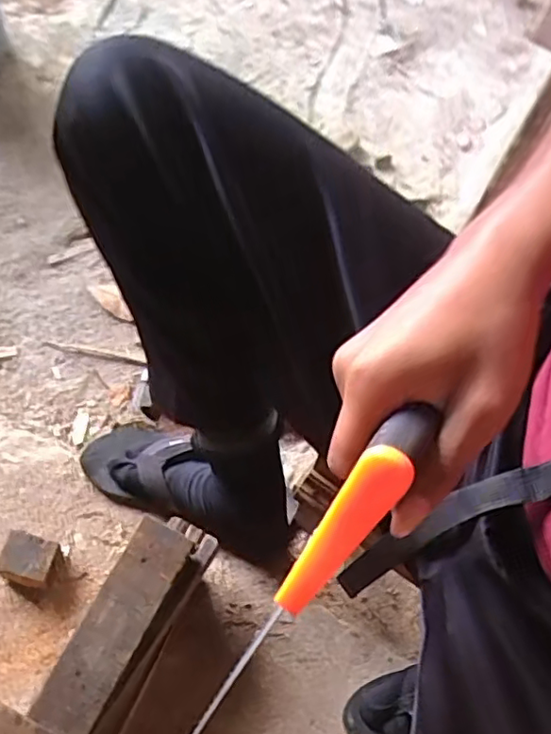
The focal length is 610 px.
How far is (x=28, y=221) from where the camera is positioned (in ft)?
3.474

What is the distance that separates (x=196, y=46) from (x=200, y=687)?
122.3 cm

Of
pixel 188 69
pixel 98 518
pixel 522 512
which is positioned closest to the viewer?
pixel 522 512

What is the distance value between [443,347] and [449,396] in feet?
0.070

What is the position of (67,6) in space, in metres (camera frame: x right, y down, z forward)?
(-0.409, -0.636, 1.413)

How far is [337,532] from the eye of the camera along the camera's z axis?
0.866 feet

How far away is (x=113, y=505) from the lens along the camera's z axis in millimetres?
730

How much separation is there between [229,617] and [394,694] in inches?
7.93

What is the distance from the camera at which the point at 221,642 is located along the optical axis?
643mm

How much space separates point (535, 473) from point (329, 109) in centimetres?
104.7

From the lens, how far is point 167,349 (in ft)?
1.761

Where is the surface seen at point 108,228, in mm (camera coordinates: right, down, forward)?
(-125, -89, 497)

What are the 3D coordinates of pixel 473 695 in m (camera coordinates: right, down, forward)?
(0.134, 0.221, 0.372)

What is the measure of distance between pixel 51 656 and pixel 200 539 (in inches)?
8.60

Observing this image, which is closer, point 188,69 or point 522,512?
point 522,512

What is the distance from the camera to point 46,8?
1.426m

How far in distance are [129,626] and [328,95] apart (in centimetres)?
108.7

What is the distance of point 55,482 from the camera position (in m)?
0.745

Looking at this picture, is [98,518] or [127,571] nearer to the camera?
[127,571]

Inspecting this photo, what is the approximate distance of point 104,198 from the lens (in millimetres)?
490

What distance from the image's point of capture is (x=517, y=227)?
12.47 inches

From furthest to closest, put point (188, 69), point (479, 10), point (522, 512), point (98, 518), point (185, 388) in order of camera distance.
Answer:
point (479, 10) > point (98, 518) > point (185, 388) > point (188, 69) > point (522, 512)
